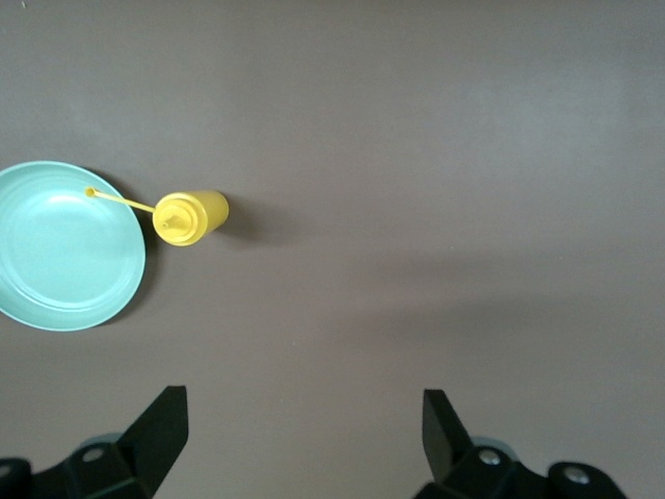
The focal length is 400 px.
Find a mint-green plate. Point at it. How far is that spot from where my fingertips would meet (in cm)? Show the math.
Where the fingertips would meet: pixel (308, 397), depth: about 16.4 cm
Mint-green plate: pixel (73, 246), depth: about 47.8 cm
Forward = object depth - fingertip depth = 47.8 - 16.4 = 31.4 cm
Right of the fingertips: about -30.3 cm
Down from the fingertips: about -6.5 cm
Straight-line distance = sqrt(forward^2 + right^2 + down^2) = sqrt(31.4^2 + (-30.3)^2 + (-6.5)^2) = 44.1 cm
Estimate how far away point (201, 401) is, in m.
0.53
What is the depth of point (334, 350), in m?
0.54
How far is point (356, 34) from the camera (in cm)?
47.5
